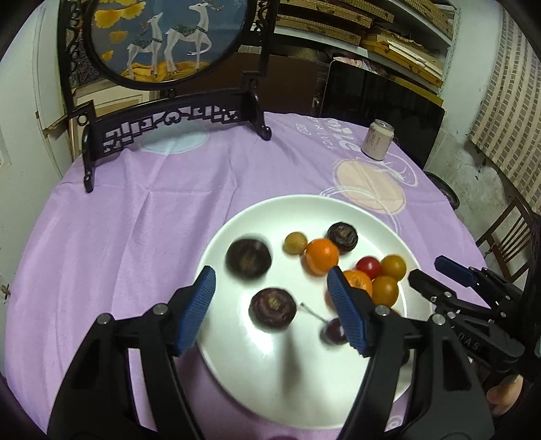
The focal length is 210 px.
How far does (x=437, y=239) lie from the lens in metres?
0.290

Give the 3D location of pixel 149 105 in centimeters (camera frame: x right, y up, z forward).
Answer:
(-22.1, 20.1, 29.5)

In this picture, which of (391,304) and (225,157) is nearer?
(391,304)

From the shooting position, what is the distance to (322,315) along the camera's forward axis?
0.607 feet

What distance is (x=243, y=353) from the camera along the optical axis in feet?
0.486

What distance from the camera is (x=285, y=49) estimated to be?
859 mm

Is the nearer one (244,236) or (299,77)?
(244,236)

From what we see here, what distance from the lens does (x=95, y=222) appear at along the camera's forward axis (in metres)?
0.218

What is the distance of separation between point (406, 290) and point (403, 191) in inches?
9.71

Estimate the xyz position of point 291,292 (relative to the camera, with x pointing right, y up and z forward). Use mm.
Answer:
(21, -79, 199)

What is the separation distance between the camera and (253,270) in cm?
18.4

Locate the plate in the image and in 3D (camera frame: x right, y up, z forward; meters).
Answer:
(237, 223), at (-0.035, -0.009, 0.214)

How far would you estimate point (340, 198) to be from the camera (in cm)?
32.3

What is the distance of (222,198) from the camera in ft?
0.911

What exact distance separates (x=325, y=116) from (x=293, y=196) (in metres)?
0.983

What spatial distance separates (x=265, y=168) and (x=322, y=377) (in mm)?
311

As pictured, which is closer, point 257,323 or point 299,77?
point 257,323

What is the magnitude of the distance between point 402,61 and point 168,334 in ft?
4.820
